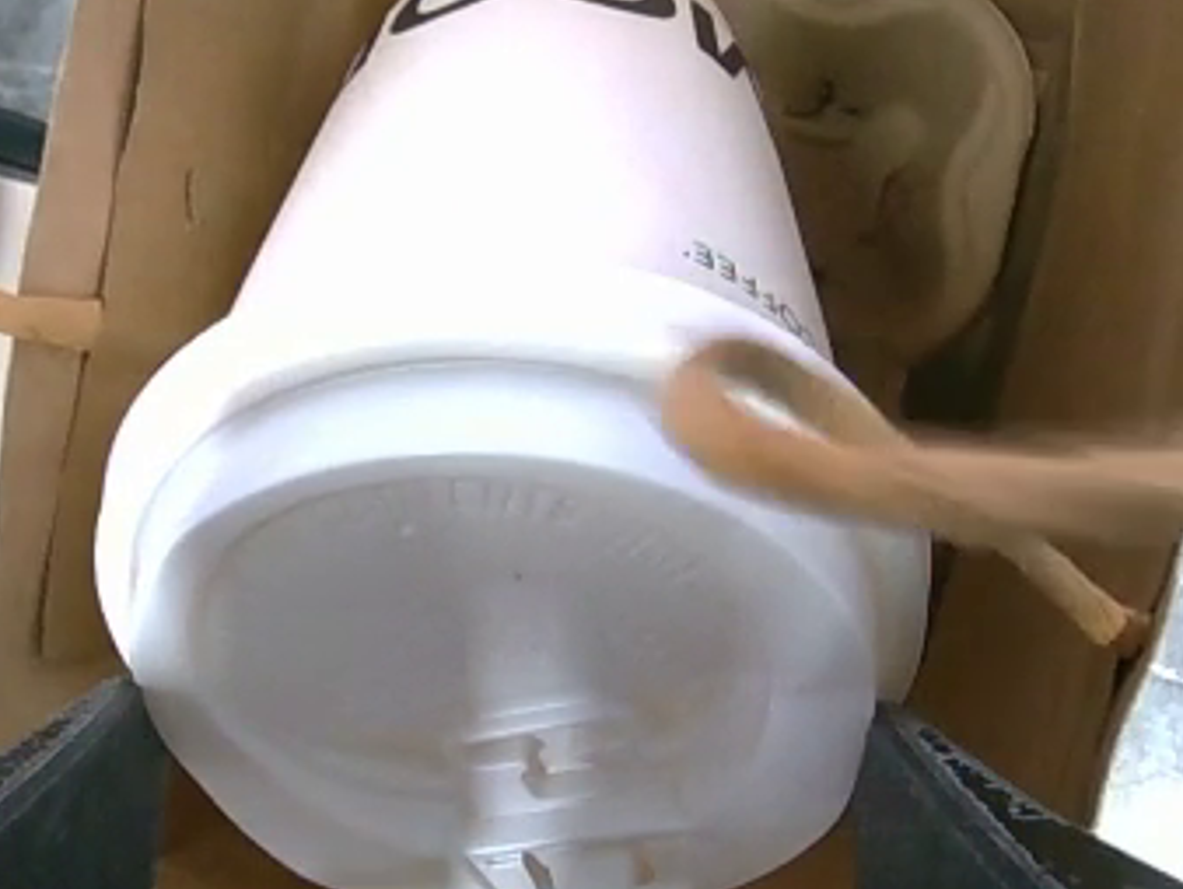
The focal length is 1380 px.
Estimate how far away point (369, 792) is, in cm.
15.3
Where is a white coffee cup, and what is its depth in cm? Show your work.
Position in the image: (488, 663)
Endpoints: (104, 602), (825, 331)
Span in the image = sqrt((825 - 104)^2 + (602 - 331)^2) = 770 px
Physical span ≈ 7.9 cm
Distance = focal length * physical span / span in the image = 1380 * 7.9 / 770 = 14.2 cm
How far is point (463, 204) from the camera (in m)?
0.135
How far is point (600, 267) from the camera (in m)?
0.119
